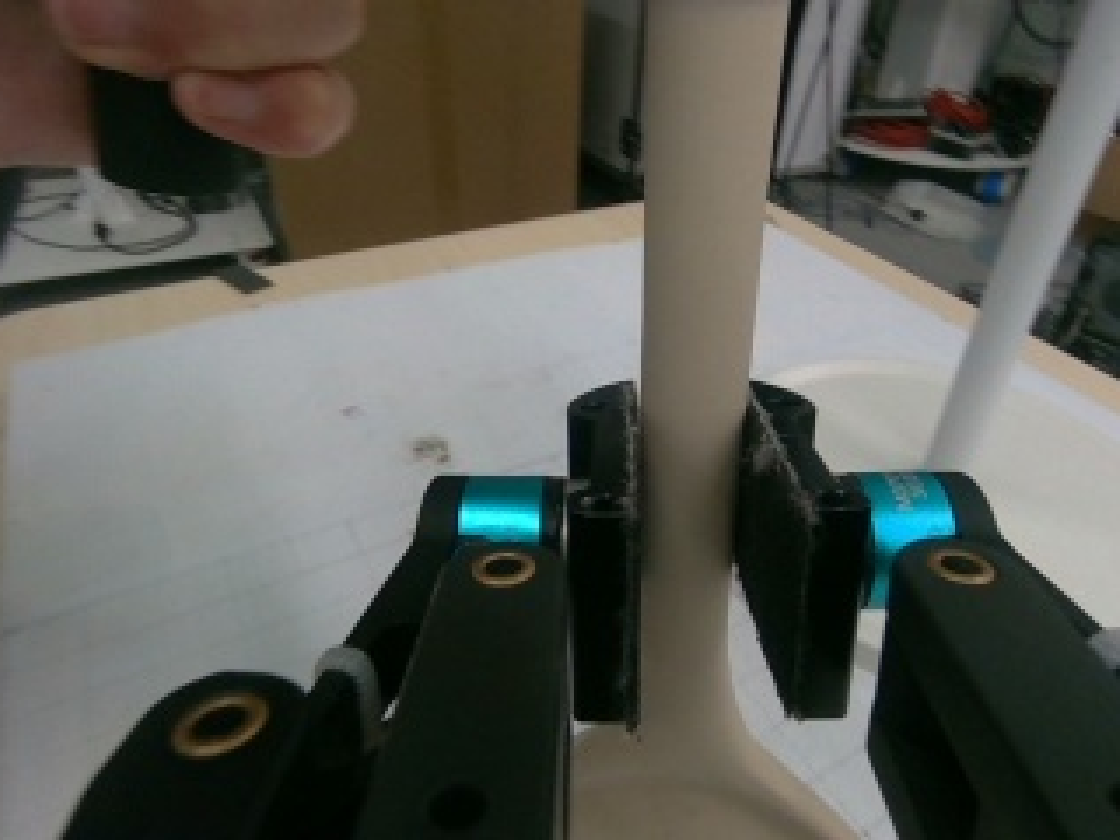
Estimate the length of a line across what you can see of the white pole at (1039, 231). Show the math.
Physical size ≈ 1.8 cm
Opposite edges: (1013, 221), (1065, 241)
Size in pixels = √((1065 − 1013)² + (241 − 221)²) = 56 px
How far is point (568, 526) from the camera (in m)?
0.08
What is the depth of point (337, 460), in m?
0.35
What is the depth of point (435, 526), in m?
0.08
